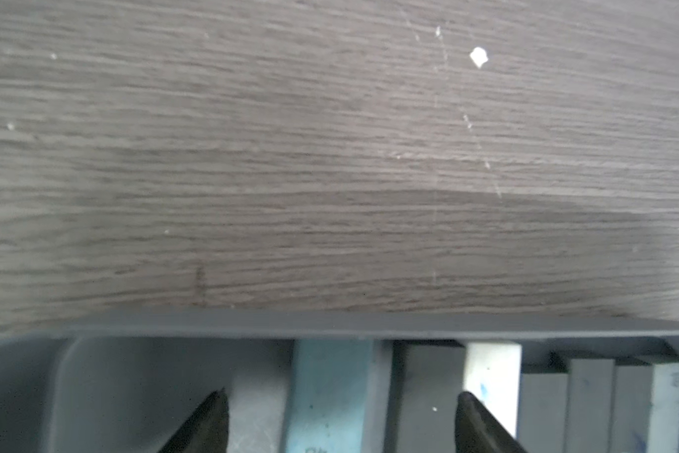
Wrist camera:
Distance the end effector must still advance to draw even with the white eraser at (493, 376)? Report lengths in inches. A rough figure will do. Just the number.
1

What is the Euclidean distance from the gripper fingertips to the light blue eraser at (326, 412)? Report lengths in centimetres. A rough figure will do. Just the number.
2

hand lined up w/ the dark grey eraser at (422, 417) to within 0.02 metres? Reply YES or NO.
NO

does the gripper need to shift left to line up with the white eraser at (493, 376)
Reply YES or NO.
NO

